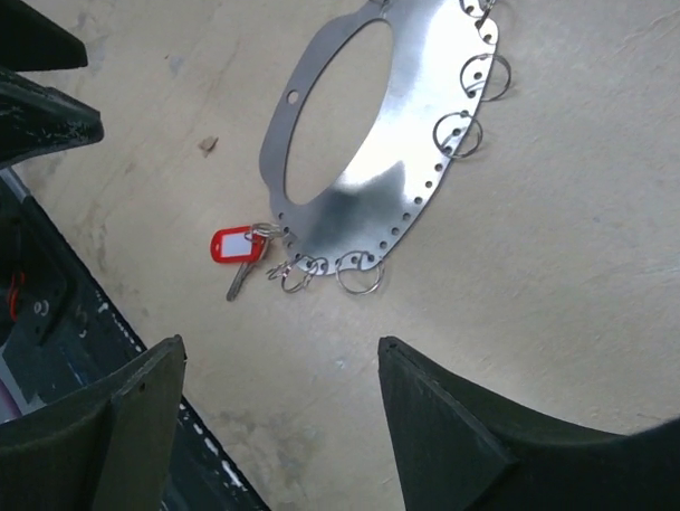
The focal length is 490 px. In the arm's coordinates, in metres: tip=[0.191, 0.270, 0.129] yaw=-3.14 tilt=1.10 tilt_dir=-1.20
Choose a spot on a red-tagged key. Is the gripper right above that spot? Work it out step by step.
Red-tagged key: at (238, 247)
Going straight down, the gripper lands at: (416, 367)
Error right in the image ≈ -0.106 m
Error up in the image ≈ 0.074 m
Image right, in the arm's axes = (cos(yaw), sin(yaw)) = (cos(-3.14), sin(-3.14)) = (-1.000, -0.002)
Image up, in the arm's axes = (-sin(yaw), cos(yaw)) = (0.002, -1.000)
Move = error right * image right + error up * image up = -0.106 * (-1.000, -0.002) + 0.074 * (0.002, -1.000) = (0.106, -0.074) m
Goal = tip + move = (0.191, 0.270) + (0.106, -0.074) = (0.297, 0.196) m
Distance to move = sqrt(0.106^2 + (-0.074)^2) = 0.129 m
Lined up (within 0.02 m)? 0.129 >= 0.02, so no
